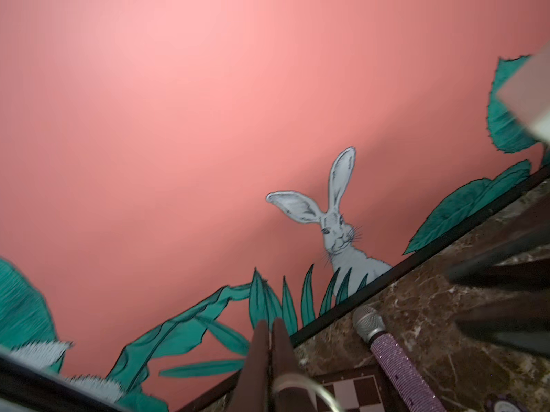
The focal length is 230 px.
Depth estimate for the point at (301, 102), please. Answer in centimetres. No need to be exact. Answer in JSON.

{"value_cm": 33}

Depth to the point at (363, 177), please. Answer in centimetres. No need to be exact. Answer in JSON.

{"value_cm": 41}

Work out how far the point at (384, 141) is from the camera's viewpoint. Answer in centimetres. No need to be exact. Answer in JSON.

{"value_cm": 40}

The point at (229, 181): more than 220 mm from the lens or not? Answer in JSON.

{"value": true}

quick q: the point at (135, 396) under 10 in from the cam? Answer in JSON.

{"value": false}

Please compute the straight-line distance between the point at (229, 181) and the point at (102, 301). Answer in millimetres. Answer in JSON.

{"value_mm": 265}

